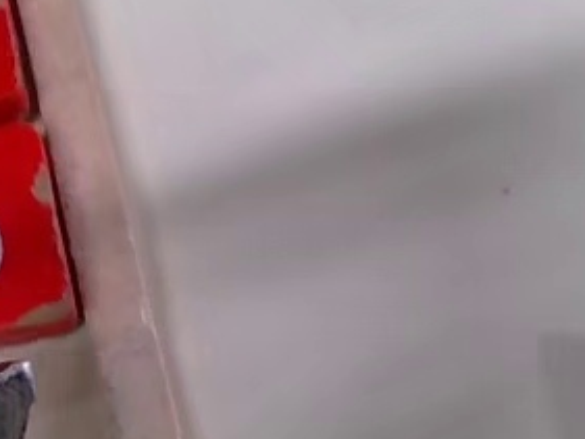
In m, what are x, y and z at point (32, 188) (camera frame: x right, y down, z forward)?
(-0.037, -0.004, 0.115)

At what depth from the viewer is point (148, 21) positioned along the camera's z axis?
13.3 cm

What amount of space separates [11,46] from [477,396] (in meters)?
0.084

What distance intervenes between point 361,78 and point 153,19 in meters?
0.034

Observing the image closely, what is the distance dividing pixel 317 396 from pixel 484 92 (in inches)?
2.20

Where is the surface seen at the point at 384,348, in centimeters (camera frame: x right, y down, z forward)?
(1.3, 1.8, 11.4)

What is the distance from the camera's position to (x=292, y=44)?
134mm

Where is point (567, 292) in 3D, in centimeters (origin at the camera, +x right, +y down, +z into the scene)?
(3.9, 1.1, 11.9)

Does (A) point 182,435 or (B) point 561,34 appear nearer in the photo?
(A) point 182,435

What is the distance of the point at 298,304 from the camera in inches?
4.53

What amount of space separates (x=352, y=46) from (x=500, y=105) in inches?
0.97

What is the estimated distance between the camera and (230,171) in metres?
0.123

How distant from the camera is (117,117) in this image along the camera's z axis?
0.407 ft

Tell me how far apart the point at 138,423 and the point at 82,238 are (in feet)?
0.091

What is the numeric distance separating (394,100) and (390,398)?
4.7 centimetres

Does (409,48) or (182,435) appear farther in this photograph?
(409,48)

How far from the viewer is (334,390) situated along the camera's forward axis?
0.110m

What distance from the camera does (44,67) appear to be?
126 mm

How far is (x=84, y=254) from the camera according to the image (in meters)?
0.113

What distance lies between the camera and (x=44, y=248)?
11.1cm
